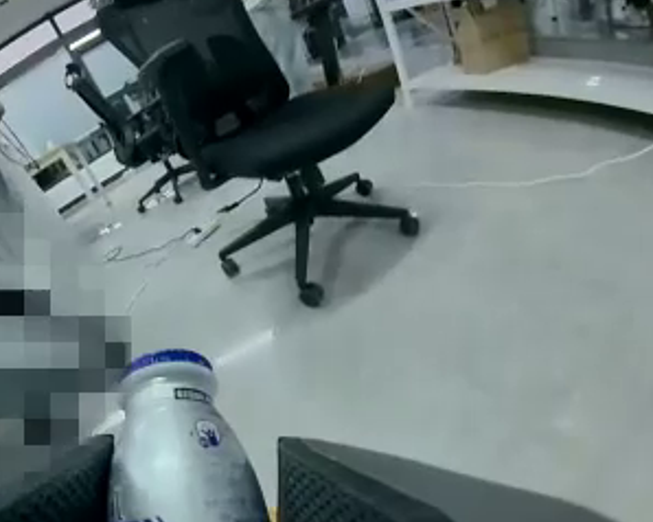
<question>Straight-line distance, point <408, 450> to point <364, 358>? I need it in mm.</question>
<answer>230</answer>
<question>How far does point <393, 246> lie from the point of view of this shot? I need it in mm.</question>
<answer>1069</answer>
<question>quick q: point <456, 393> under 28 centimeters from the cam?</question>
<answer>No.</answer>
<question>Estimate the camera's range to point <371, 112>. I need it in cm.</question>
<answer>85.5</answer>
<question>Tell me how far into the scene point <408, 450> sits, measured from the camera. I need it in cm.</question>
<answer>58.7</answer>
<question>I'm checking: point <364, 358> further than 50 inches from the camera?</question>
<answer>No.</answer>
